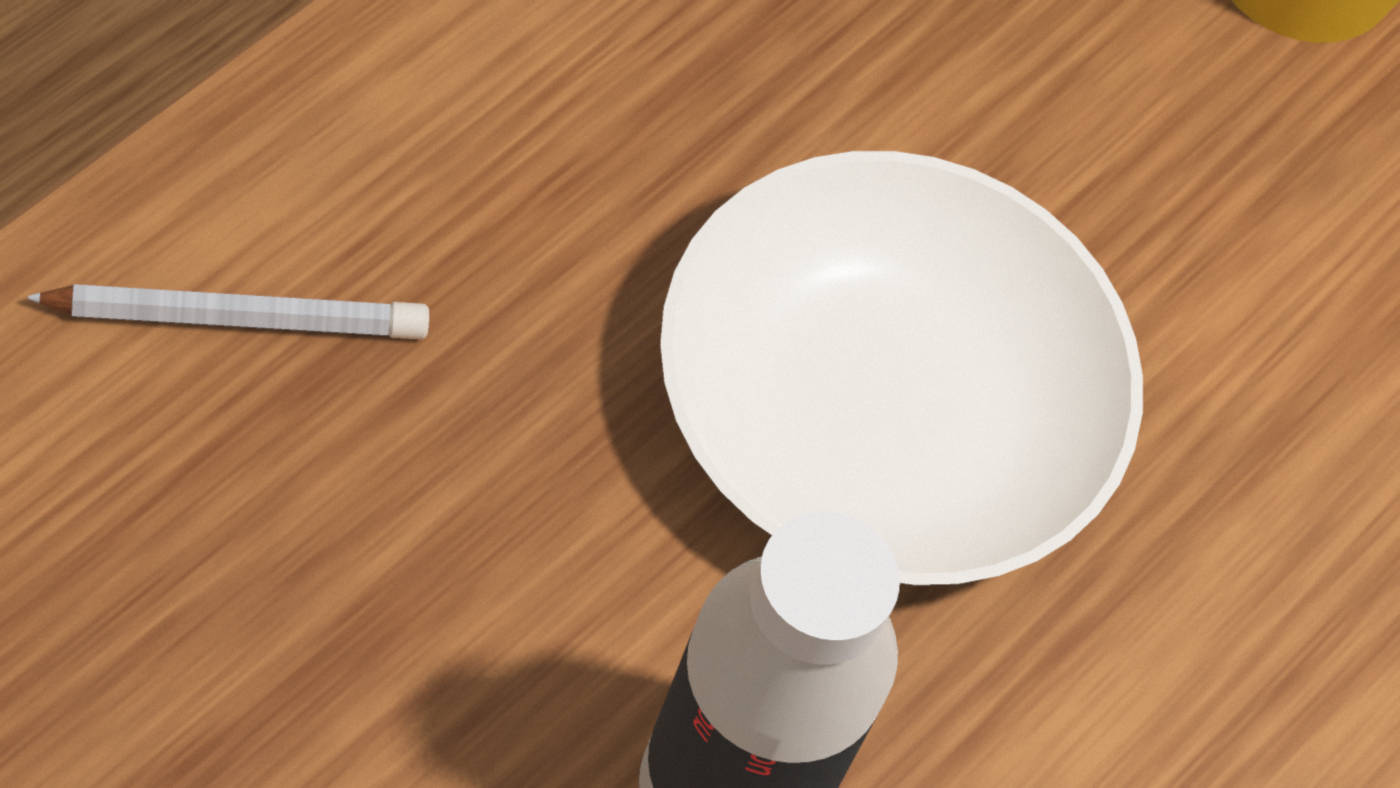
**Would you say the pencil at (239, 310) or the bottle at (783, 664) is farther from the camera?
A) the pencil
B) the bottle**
A) the pencil

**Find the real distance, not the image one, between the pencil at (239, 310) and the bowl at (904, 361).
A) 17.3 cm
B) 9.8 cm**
A) 17.3 cm

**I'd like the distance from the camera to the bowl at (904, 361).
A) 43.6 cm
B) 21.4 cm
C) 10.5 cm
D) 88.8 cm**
D) 88.8 cm

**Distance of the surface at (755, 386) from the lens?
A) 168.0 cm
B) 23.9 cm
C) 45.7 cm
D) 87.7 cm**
D) 87.7 cm

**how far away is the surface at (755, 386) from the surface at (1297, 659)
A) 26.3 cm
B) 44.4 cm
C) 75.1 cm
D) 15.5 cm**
D) 15.5 cm

